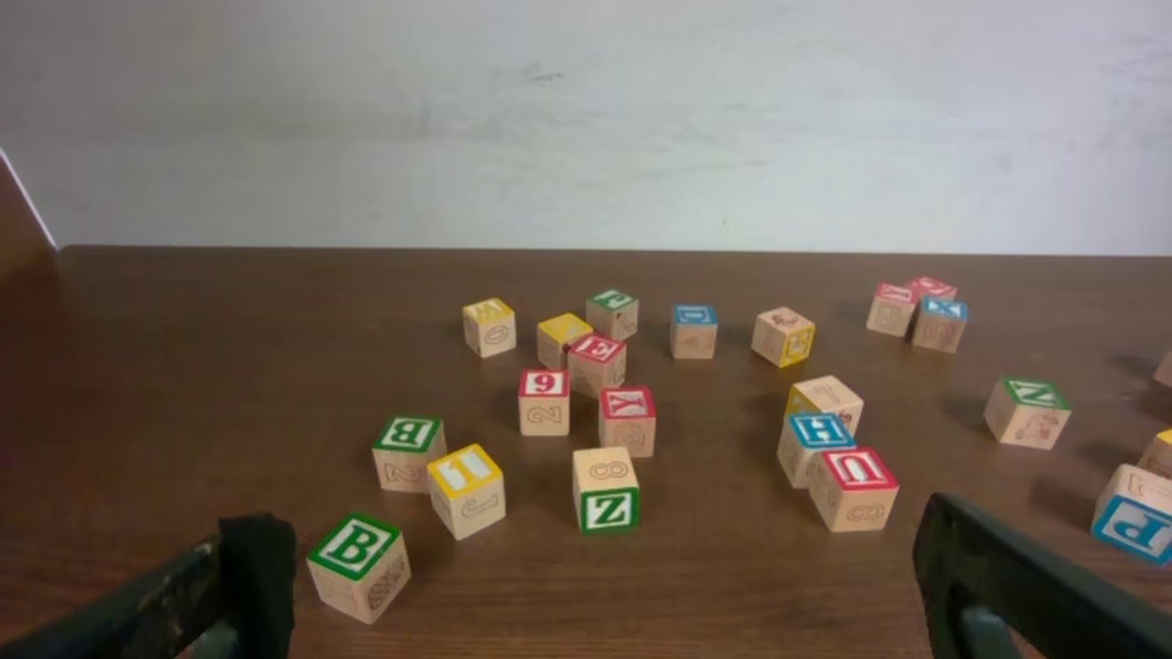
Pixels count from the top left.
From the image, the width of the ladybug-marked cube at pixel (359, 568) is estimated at 4.4 cm.
